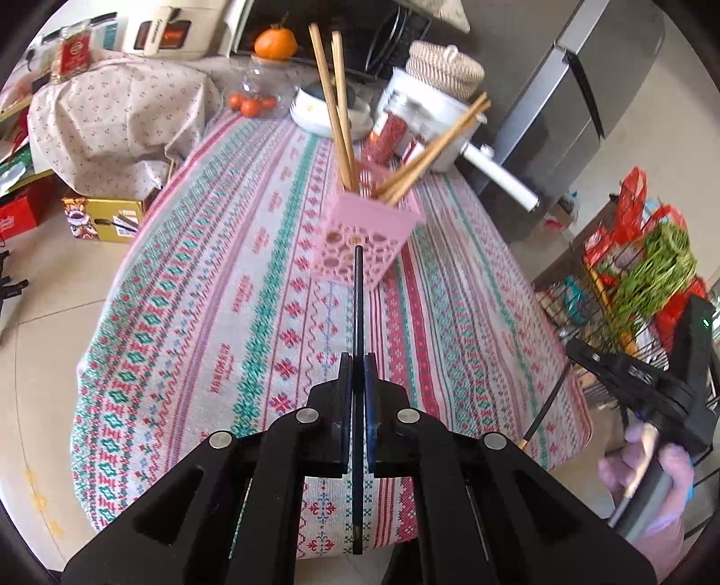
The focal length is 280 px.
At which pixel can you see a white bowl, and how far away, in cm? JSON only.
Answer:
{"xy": [314, 112], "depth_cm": 41.7}

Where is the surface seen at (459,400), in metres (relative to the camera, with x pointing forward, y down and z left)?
(0.237, 0.101, -0.094)

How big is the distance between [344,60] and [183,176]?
1.667ft

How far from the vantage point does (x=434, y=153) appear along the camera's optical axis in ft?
0.773

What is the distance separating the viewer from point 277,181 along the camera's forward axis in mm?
340

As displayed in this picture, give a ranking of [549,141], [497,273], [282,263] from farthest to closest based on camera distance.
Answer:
[549,141] > [497,273] > [282,263]

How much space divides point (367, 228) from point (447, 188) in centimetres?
42.2

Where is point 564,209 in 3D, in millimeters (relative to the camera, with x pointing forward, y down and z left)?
(1963, -781, -1896)

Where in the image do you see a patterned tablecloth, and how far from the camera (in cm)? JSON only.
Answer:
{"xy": [216, 315], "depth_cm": 20.2}

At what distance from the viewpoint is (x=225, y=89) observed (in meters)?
0.432

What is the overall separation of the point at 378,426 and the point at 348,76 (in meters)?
0.766

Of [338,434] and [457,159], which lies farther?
[457,159]

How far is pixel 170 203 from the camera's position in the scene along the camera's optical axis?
248 millimetres

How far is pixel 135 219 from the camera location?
17.90 inches

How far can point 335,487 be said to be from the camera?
0.502ft

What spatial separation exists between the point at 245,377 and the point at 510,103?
82.3 cm

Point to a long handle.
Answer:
(450, 131)

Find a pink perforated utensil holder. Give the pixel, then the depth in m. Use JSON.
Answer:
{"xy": [381, 215], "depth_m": 0.211}

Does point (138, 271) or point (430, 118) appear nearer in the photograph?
point (138, 271)

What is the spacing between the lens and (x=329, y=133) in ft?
1.465

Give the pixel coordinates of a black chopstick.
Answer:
(358, 296)

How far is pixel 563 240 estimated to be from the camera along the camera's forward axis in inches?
83.07
